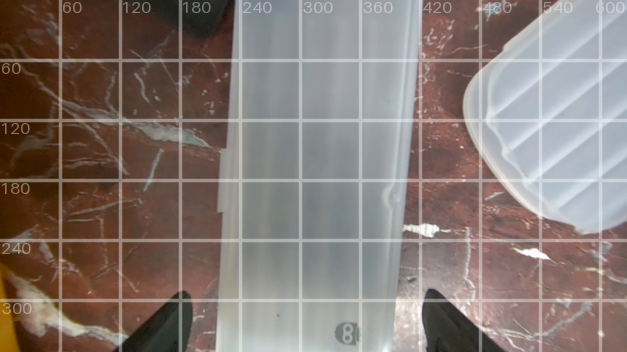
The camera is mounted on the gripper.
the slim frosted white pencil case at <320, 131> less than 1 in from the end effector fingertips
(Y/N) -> N
